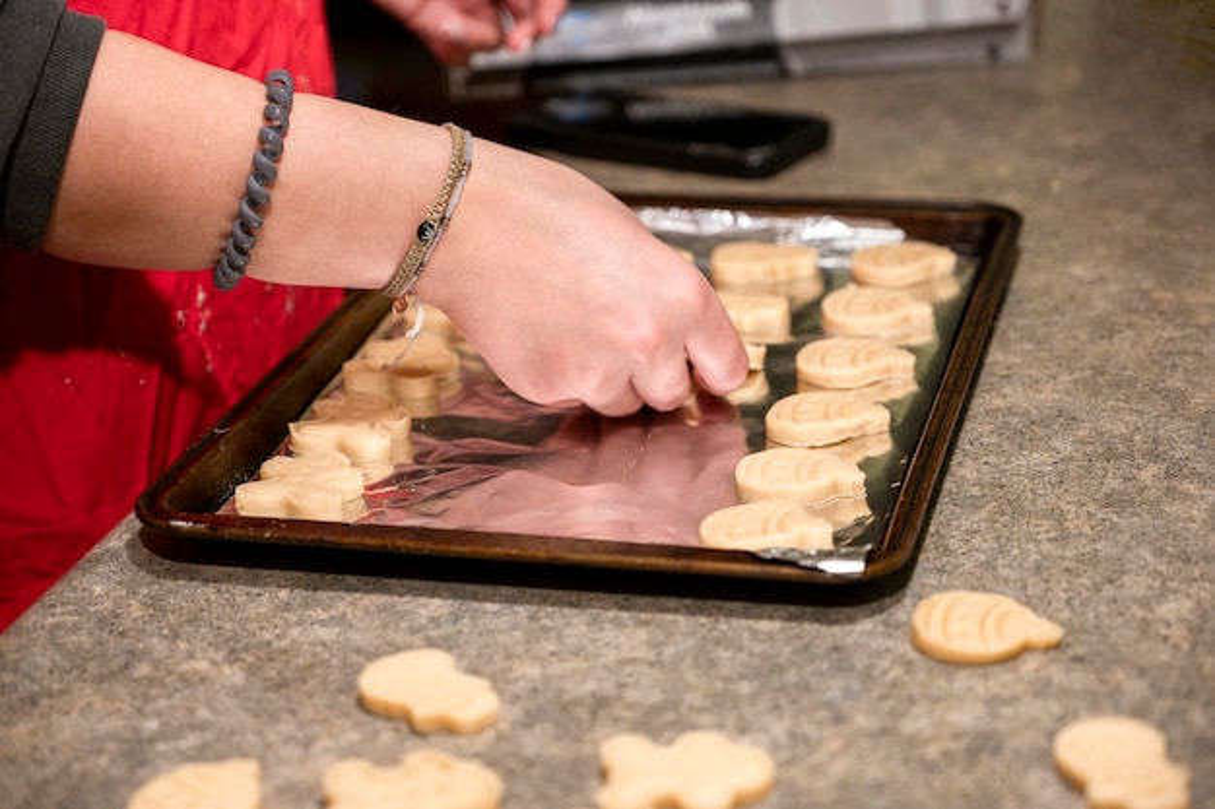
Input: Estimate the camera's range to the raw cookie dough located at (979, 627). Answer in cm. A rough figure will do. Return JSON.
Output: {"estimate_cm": 79}
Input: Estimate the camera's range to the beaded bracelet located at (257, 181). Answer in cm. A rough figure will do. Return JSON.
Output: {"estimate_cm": 85}
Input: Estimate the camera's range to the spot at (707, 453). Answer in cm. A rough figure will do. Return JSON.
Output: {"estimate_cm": 95}
